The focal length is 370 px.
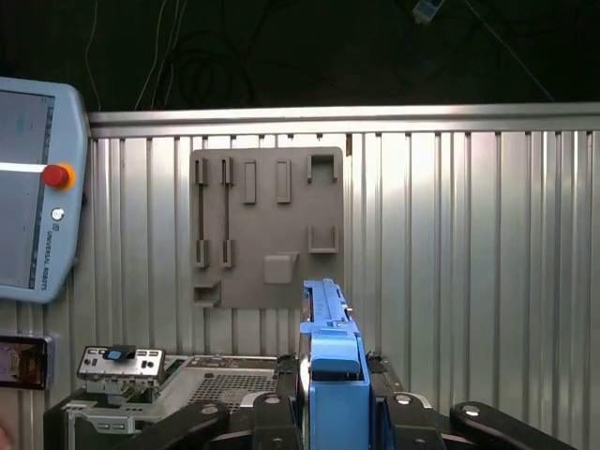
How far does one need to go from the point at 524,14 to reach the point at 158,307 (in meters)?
1.503

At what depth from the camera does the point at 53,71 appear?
1389 mm

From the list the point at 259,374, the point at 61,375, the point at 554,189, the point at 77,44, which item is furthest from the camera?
the point at 77,44

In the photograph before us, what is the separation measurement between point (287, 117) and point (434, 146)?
7.99 inches

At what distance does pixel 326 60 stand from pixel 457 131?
3.106 feet

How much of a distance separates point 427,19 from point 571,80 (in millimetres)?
544

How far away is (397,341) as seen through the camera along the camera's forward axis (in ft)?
1.659

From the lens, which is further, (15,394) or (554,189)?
(15,394)

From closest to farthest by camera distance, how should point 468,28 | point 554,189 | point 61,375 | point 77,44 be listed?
point 554,189
point 61,375
point 468,28
point 77,44

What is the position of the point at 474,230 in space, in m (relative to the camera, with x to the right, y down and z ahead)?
(0.236, 0.001, 0.497)

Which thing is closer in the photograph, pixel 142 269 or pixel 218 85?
pixel 142 269

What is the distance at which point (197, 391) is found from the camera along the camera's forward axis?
0.402 meters

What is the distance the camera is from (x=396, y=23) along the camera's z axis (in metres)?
1.293

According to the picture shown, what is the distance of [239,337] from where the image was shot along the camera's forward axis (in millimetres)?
516

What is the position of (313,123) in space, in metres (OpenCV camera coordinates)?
(0.019, -0.145, 0.506)

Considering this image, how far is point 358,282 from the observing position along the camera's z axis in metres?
0.507

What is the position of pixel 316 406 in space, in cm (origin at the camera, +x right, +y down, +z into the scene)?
(0.6, 6.1, 12.6)

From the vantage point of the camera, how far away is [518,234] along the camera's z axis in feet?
1.622

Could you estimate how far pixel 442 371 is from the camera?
1.651ft

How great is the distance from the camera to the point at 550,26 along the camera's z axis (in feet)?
4.176

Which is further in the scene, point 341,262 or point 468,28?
point 468,28

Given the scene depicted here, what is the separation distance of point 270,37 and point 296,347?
118.0 centimetres

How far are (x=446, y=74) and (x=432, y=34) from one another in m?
0.149
